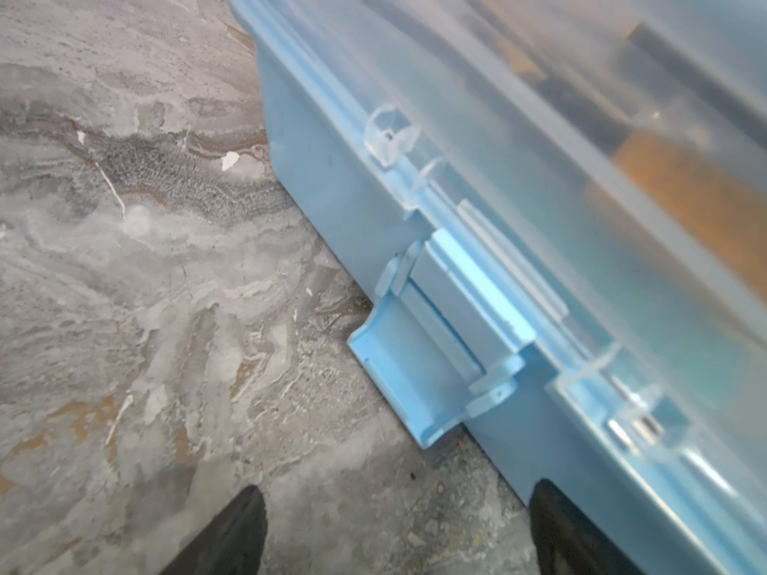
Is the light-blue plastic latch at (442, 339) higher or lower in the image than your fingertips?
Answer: higher
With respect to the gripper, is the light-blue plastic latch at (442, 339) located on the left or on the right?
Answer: right
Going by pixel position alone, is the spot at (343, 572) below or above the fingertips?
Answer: below
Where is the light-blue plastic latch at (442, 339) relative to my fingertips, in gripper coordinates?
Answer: right 13 mm, up 40 mm and forward 17 mm
